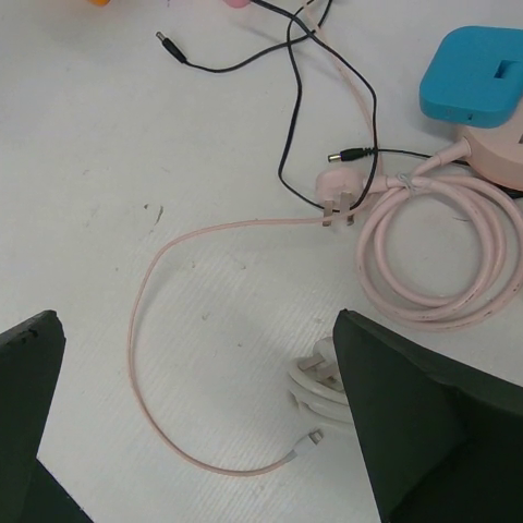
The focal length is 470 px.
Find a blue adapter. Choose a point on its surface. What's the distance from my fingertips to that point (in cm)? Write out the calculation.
Where the fingertips would meet: at (199, 322), depth ~ 14.9 cm
Blue adapter: at (483, 64), depth ~ 28.4 cm
Forward = object depth - fingertip depth = 28.4 - 14.9 = 13.5 cm
Right of the fingertips ~ 17.2 cm
Down from the fingertips ~ -14.0 cm
Distance = sqrt(forward**2 + right**2 + down**2) = sqrt(13.5**2 + 17.2**2 + (-14.0)**2) = 26.0 cm
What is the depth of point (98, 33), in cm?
47.4
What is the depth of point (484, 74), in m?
0.282
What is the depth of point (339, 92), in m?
0.369
